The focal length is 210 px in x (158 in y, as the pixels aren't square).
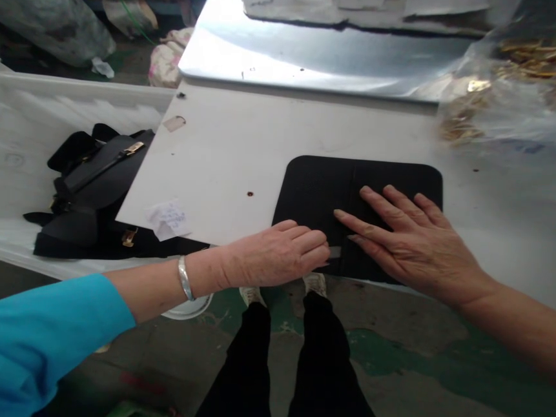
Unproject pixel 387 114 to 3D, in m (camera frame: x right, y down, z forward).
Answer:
(0.141, -0.166, 0.300)

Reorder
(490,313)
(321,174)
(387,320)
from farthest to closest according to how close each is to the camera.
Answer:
(387,320) > (321,174) > (490,313)

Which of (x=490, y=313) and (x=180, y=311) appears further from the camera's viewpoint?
(x=180, y=311)

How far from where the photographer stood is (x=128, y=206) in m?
0.265

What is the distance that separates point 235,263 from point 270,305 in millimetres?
958

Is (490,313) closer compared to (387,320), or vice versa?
(490,313)

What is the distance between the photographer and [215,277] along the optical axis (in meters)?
0.199

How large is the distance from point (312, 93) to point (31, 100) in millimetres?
687

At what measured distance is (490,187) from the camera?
0.970 feet

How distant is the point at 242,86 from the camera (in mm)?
307

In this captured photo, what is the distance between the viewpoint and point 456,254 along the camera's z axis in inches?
9.29

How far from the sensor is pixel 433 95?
0.984ft

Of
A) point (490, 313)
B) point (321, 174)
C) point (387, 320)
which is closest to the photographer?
point (490, 313)

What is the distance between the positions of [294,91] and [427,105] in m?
0.176

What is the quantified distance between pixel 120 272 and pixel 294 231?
178 millimetres

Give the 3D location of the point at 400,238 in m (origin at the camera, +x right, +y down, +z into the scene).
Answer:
(0.123, 0.042, 0.236)

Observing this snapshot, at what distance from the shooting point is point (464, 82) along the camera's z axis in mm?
296

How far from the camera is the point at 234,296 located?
0.983 m

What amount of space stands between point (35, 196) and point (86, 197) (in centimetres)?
37.5

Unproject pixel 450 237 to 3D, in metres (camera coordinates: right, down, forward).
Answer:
(0.174, 0.040, 0.244)

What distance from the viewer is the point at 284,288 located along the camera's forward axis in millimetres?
1039

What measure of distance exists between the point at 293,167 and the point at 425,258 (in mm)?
194

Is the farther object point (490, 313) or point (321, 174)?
point (321, 174)
